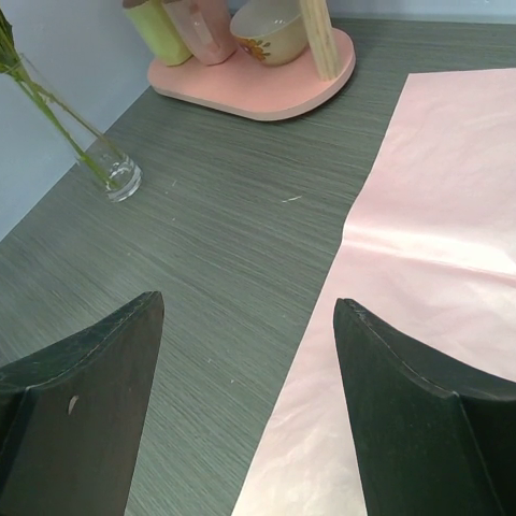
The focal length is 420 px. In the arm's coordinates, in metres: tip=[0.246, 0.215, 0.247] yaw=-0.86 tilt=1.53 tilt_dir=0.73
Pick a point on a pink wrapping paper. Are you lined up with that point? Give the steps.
Pink wrapping paper: at (469, 247)
Spot straight below the gripper: (363, 449)
Error right in the picture ~ 0.118 m
Error up in the picture ~ 0.153 m
Picture right, in the arm's axes = (cos(yaw), sin(yaw)) = (cos(-0.86), sin(-0.86)) = (0.652, -0.758)
Picture up, in the arm's axes = (-sin(yaw), cos(yaw)) = (0.758, 0.652)
Move = error right * picture right + error up * picture up = 0.118 * (0.652, -0.758) + 0.153 * (0.758, 0.652) = (0.193, 0.010) m
New position = tip + move = (0.246, 0.215) + (0.193, 0.010) = (0.439, 0.225) m
Distance to move = sqrt(0.193**2 + 0.010**2) = 0.193 m
Lined up (within 0.02 m)? 0.193 >= 0.02, so no
